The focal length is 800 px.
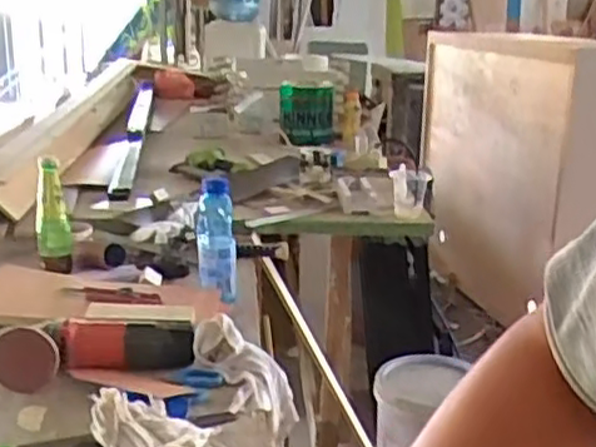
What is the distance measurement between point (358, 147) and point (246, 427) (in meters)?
1.305

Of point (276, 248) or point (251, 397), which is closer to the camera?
point (251, 397)

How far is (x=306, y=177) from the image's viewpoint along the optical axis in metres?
1.903

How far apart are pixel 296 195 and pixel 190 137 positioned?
2.983 feet

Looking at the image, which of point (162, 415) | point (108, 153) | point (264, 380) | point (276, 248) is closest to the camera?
point (162, 415)

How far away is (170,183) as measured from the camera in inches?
73.68

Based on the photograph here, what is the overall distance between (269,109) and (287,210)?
1279 mm

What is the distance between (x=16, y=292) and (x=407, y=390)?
118.1 centimetres

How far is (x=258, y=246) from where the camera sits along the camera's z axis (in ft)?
5.260

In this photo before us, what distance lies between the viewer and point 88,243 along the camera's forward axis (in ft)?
4.962

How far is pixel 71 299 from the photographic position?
1224mm

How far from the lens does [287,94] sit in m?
2.633

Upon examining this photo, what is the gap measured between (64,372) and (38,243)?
0.492 metres

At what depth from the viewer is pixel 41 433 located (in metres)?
0.931

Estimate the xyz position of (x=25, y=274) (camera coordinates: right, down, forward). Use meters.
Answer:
(-0.432, 0.082, 1.296)

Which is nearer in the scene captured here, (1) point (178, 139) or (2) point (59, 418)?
(2) point (59, 418)

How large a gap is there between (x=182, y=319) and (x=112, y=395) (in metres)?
0.251

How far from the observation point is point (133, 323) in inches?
44.54

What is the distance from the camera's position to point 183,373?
107.4cm

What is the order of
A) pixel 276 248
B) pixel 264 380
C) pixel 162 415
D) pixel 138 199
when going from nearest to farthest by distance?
pixel 162 415 → pixel 264 380 → pixel 276 248 → pixel 138 199

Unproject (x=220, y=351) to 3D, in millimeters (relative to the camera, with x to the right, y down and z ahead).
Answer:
(-104, 173, 1090)

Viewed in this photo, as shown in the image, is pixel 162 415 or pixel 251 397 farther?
pixel 251 397

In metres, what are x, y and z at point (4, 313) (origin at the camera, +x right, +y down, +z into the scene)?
(-0.426, 0.131, 1.184)
